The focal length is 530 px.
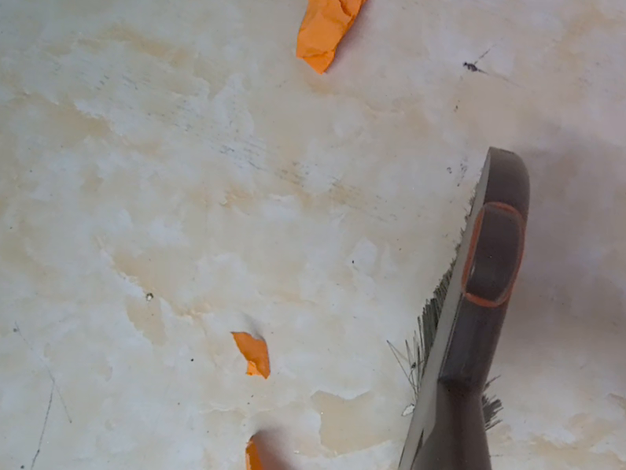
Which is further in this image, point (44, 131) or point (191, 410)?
point (44, 131)

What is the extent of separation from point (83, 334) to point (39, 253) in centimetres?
4.7

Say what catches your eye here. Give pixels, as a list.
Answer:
- brown brush (483, 260)

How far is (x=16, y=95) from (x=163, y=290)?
0.433 feet

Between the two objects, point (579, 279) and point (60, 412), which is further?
point (60, 412)

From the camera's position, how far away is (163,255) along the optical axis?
306mm

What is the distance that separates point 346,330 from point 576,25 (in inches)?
8.22

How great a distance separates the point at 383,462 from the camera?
256mm

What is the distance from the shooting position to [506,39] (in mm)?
295

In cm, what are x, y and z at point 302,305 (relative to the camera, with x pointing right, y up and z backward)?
(-0.3, -3.5, -28.3)

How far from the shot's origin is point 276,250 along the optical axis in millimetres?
294

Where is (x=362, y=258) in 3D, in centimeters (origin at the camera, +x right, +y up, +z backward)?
(2.8, -1.2, -28.2)

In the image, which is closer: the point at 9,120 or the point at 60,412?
the point at 60,412

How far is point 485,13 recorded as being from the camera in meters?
0.302

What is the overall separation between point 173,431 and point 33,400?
0.231ft

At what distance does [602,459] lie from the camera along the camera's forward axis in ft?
0.755

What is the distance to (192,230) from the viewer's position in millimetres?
306

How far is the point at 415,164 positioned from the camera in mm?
289
